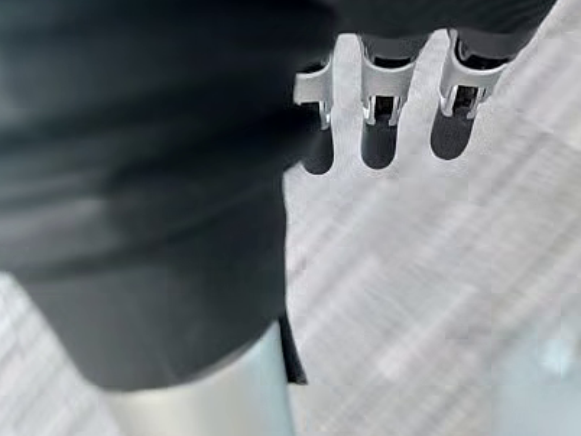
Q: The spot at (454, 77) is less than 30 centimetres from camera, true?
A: yep
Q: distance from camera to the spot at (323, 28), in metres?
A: Close to 0.062 metres.
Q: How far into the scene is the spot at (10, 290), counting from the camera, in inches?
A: The spot at (10, 290) sits about 43.8 inches away.
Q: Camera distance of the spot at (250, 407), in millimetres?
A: 68 millimetres.
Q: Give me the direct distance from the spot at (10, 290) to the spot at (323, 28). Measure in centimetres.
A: The distance is about 125.2 centimetres.
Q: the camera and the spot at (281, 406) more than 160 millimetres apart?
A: nope
